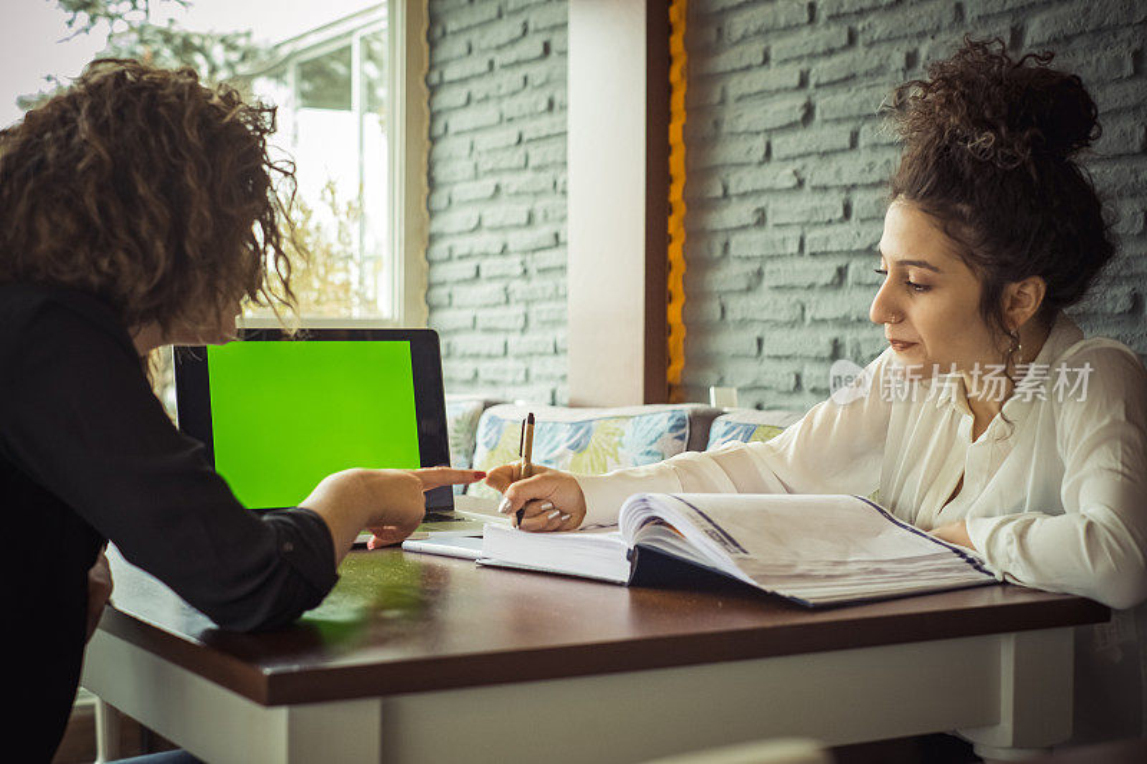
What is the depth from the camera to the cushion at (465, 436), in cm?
365.2
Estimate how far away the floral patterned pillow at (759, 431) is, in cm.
265.8
